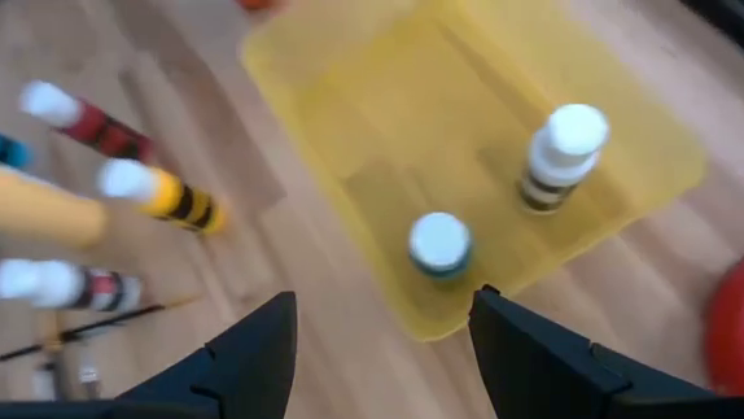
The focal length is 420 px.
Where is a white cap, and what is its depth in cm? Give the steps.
Pixel: (47, 103)
Opposite edges: (43, 119), (59, 88)
Size in the image = sqrt((59 - 43)^2 + (119 - 88)^2) = 35 px
Actual size: about 2.6 cm
Depth = focal length * actual size / size in the image = 420 * 2.6 / 35 = 31.2 cm
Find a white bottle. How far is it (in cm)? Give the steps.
Pixel: (568, 143)
Opposite edges: (534, 135), (585, 176)
Size in the image = sqrt((585 - 534)^2 + (176 - 135)^2) = 65 px
Actual size: about 3.4 cm
Depth = focal length * actual size / size in the image = 420 * 3.4 / 65 = 22.0 cm
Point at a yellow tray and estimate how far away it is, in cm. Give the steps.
Pixel: (412, 86)
Opposite edges: (330, 195), (590, 36)
Size in the image = sqrt((590 - 330)^2 + (195 - 36)^2) = 305 px
Actual size: about 22.5 cm
Depth = focal length * actual size / size in the image = 420 * 22.5 / 305 = 31.0 cm
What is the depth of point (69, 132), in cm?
32.9
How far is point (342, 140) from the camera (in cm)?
34.6
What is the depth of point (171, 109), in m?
0.40
